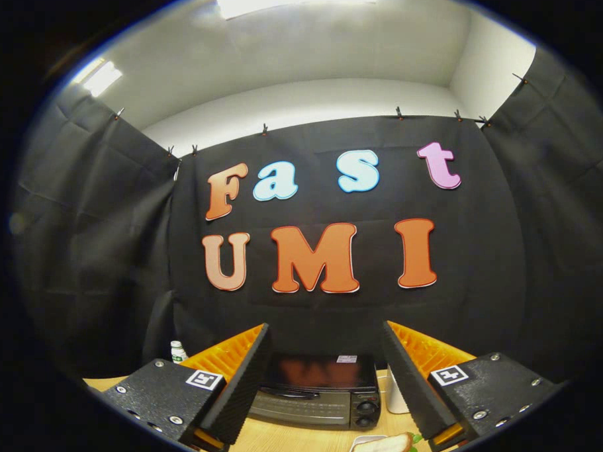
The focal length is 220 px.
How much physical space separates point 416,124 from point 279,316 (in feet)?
3.94

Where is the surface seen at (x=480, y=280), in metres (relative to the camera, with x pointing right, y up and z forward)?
(0.661, -0.228, 0.576)

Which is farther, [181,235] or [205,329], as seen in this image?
[181,235]

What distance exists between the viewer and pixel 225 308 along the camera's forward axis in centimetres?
84.8

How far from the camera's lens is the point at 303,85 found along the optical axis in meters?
1.45

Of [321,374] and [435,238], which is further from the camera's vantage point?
[435,238]

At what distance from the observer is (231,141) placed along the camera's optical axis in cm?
120.2

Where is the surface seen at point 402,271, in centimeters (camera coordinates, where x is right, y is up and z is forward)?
(35.0, -18.3, 68.6)

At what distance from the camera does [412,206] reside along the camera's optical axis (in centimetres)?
75.1

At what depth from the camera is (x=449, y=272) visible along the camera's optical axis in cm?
63.2

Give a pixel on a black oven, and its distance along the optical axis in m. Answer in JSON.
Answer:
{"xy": [314, 391], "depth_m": 0.286}

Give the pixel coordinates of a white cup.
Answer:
(394, 394)

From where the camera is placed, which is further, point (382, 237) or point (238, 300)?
point (238, 300)

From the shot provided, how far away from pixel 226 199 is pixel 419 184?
0.89 m

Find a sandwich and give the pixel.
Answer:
(384, 449)

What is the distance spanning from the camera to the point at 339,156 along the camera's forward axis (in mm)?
922

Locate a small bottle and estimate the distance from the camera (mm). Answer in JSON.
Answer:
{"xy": [177, 351], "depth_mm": 450}

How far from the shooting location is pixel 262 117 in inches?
53.11

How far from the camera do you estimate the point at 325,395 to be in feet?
0.89

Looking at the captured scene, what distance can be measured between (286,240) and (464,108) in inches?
66.26

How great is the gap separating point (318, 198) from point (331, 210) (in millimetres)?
87
